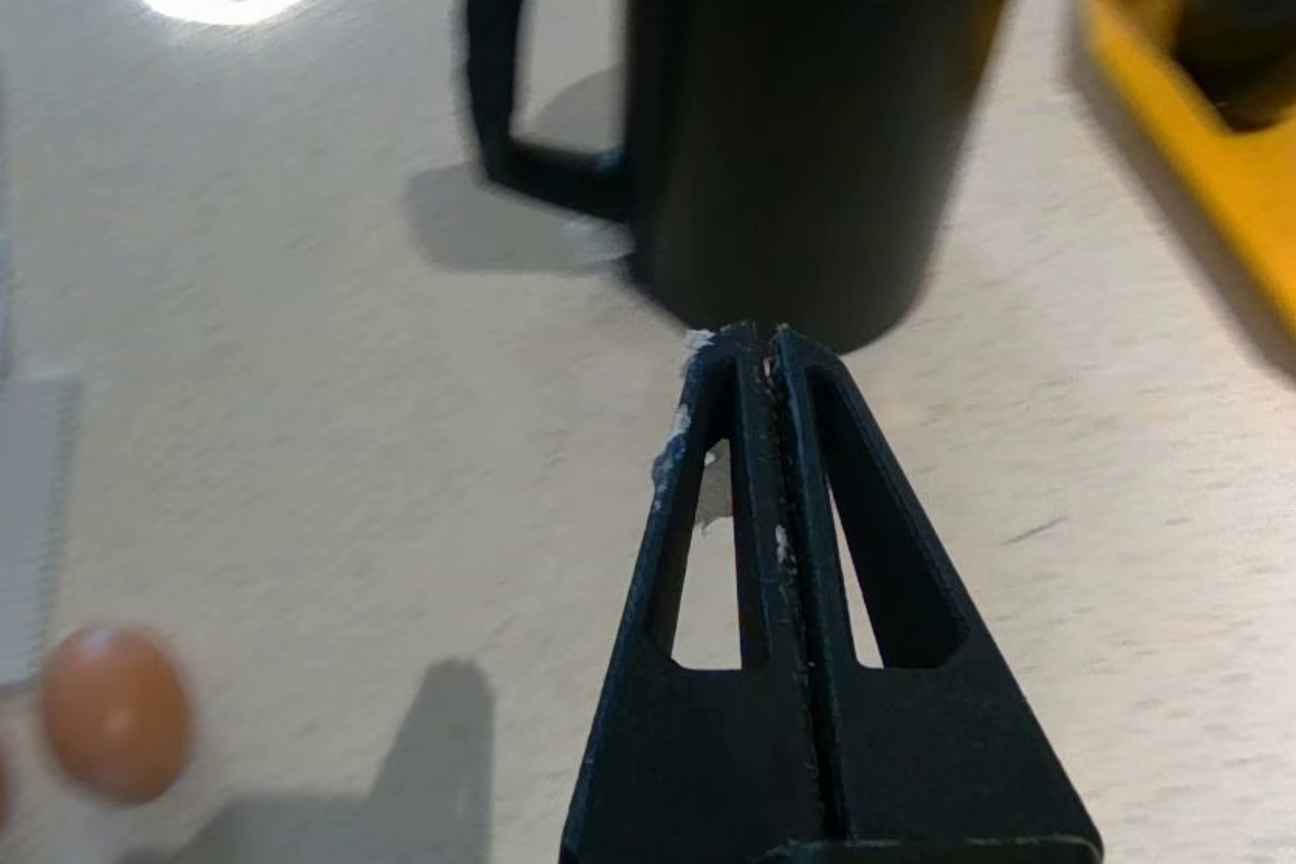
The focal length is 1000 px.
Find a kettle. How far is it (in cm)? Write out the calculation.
Position in the image: (796, 84)
Edges: (465, 94), (979, 94)
Apparent size = 979 − 465 = 514 px
Actual size ≈ 16.4 cm
Depth = focal length × actual size ÷ apparent size = 1000 × 16.4 ÷ 514 = 31.9 cm
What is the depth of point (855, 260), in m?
0.364
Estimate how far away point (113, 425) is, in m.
0.384
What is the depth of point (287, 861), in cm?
32.2
